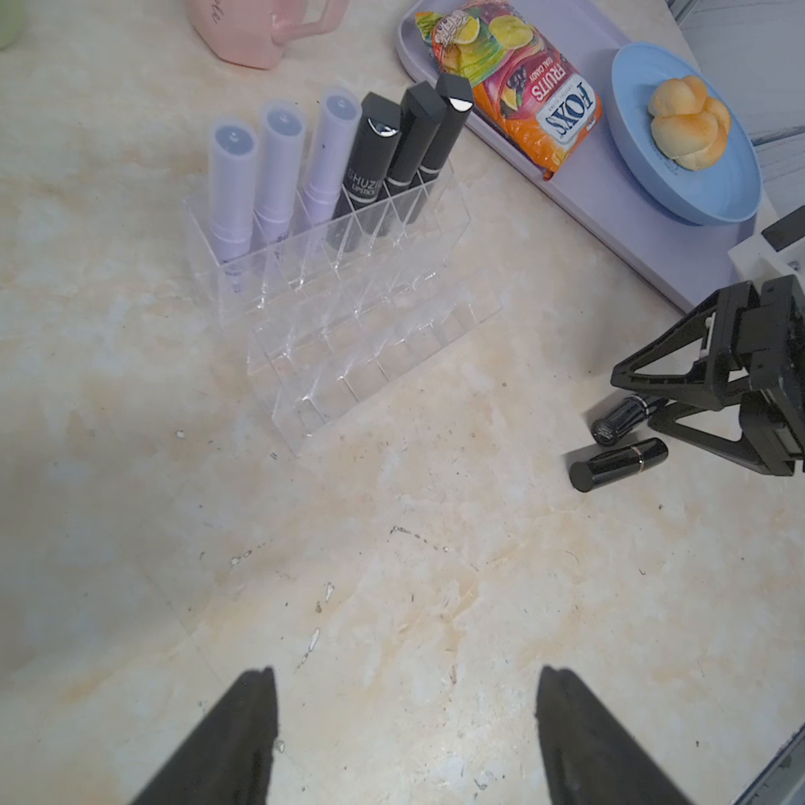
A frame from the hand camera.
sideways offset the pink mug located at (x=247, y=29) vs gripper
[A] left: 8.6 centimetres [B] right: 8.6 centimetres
A
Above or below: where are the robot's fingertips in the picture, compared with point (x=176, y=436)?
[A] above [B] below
B
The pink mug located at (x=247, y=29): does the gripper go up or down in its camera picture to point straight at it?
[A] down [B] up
B
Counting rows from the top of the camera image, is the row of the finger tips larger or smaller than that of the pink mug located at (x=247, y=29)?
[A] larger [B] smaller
A
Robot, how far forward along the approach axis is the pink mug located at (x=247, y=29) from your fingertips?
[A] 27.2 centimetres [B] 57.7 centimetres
A
